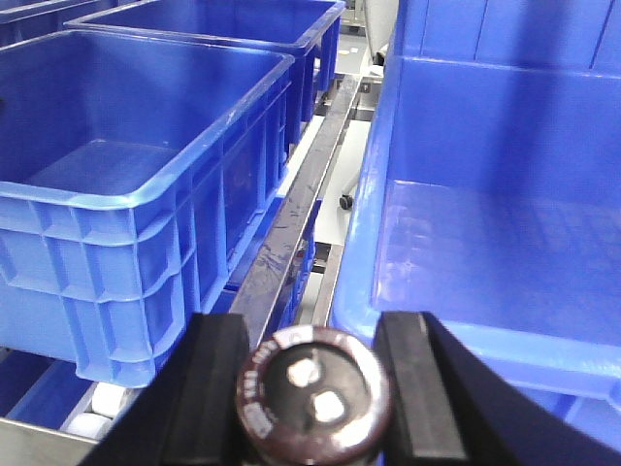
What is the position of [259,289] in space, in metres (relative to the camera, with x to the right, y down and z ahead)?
(-0.047, 0.067, 0.445)

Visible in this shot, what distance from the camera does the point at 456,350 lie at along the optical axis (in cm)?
9.2

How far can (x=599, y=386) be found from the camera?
0.193m

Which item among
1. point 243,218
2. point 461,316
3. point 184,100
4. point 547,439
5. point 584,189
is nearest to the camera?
point 547,439

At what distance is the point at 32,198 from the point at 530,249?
468 mm

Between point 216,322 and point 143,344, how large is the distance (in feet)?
0.892

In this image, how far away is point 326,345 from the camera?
0.307 ft

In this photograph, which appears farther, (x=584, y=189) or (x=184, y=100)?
(x=184, y=100)

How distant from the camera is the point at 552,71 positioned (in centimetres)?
53.2

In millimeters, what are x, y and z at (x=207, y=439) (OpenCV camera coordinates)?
(-16, 34, 74)

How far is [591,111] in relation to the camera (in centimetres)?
54.5

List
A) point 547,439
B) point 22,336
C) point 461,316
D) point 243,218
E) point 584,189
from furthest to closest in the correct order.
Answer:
point 584,189 → point 243,218 → point 461,316 → point 22,336 → point 547,439

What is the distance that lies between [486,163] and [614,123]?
14.1 centimetres

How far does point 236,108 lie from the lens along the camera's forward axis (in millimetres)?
422

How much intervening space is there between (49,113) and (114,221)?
41.5 centimetres

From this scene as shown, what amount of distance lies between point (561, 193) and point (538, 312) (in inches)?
8.56

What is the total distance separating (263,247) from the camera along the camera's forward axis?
49.8 centimetres

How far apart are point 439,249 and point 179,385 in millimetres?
463

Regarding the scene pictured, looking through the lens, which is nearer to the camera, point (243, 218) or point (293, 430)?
point (293, 430)

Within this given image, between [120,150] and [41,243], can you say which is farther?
[120,150]

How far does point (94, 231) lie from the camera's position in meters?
0.294

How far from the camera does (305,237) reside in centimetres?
53.9

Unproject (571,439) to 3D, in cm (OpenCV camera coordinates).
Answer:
(3.8, 3.2, 6.9)
